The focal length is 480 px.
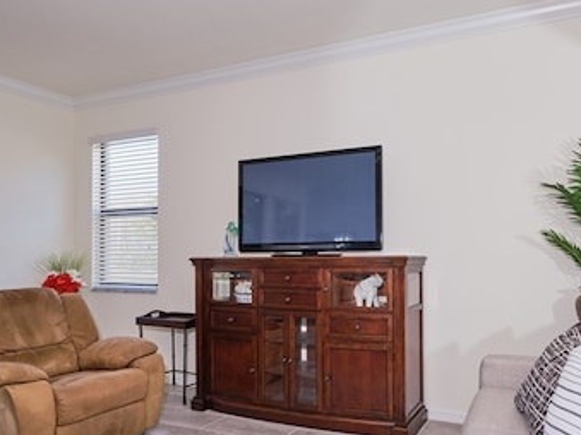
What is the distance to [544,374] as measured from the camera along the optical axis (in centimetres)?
173

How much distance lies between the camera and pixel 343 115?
3.62 m

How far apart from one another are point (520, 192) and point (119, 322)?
375cm

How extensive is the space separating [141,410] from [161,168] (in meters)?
2.28

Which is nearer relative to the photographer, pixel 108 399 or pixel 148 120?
pixel 108 399

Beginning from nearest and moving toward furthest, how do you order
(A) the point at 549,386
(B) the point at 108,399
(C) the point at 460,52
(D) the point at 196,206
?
(A) the point at 549,386 < (B) the point at 108,399 < (C) the point at 460,52 < (D) the point at 196,206

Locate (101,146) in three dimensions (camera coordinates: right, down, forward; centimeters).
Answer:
(-183, -69, 495)

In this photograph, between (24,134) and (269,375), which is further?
(24,134)

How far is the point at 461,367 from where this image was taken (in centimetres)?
308

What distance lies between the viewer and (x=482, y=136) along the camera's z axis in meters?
3.10

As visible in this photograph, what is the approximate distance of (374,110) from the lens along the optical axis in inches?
138

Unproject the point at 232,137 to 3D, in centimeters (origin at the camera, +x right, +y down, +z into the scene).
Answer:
(-47, -66, 414)

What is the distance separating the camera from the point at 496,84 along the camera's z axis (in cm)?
308

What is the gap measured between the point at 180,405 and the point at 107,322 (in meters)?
1.52

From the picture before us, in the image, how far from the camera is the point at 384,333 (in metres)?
2.87

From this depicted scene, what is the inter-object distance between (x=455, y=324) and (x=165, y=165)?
2876 mm

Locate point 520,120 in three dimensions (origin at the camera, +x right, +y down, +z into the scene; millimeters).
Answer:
(1485, -620, 2986)

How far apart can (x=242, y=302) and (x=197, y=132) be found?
1.69 m

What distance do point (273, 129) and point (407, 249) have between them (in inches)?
57.6

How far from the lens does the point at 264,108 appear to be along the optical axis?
13.1 ft

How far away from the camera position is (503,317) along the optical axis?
2958mm

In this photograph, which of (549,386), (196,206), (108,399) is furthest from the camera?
(196,206)

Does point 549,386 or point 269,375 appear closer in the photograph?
point 549,386
